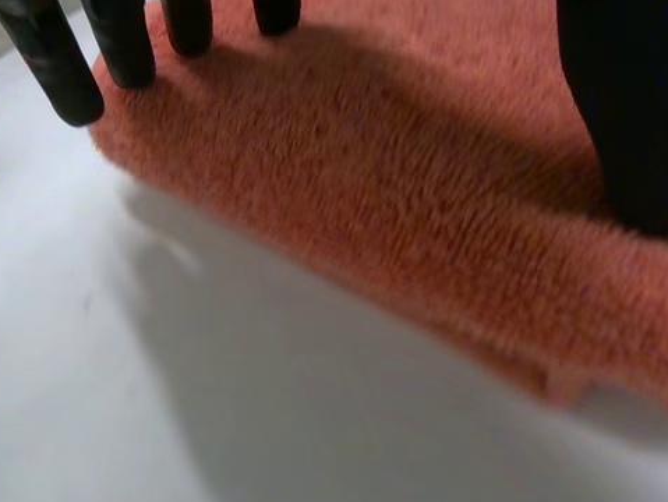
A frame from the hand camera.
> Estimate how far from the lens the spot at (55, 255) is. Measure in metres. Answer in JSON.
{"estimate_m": 0.211}
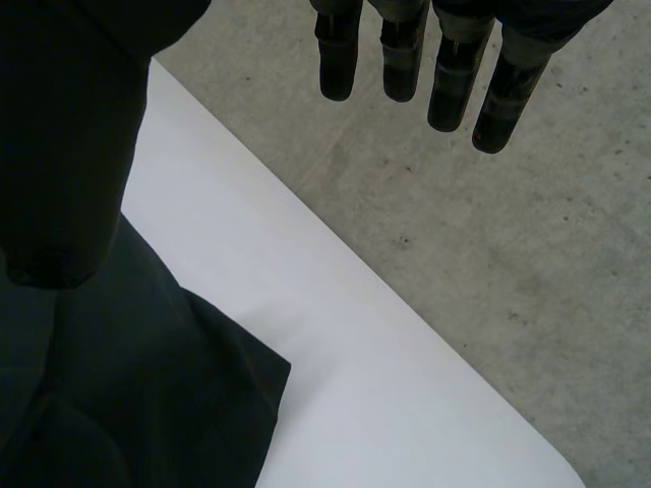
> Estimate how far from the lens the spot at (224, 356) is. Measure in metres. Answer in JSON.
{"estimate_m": 0.293}
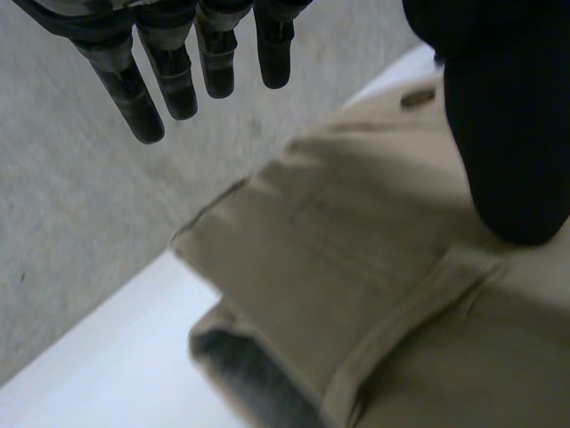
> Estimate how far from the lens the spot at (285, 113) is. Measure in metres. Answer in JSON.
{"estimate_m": 0.658}
